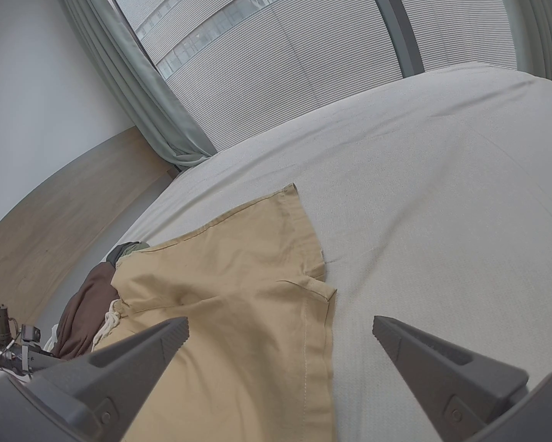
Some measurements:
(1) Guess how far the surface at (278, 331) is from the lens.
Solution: around 14.4 cm
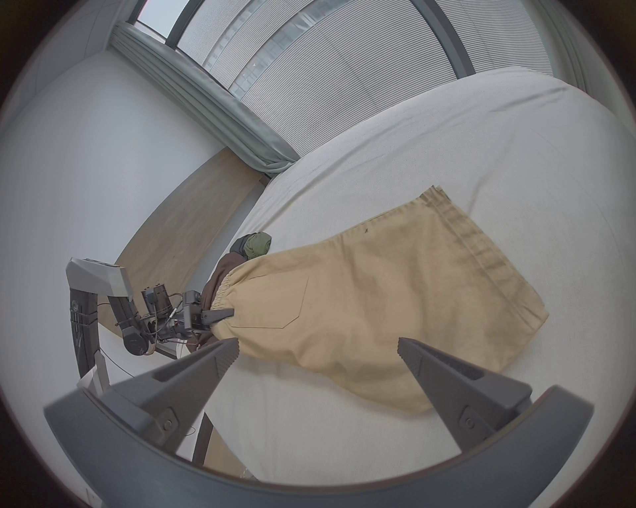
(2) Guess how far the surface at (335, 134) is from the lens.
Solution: around 106.9 cm
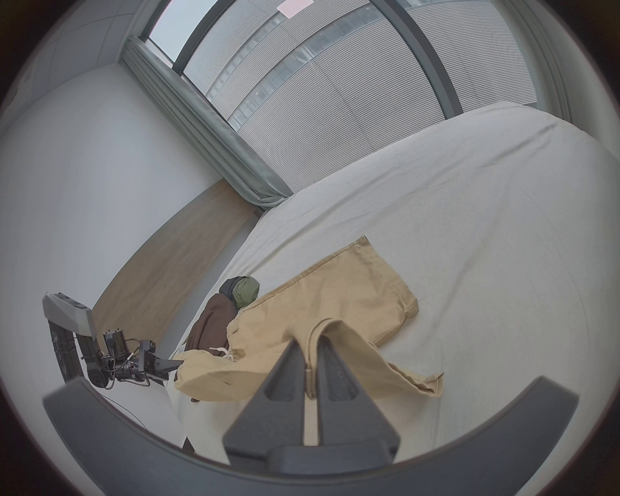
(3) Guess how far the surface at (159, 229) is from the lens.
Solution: around 79.0 cm
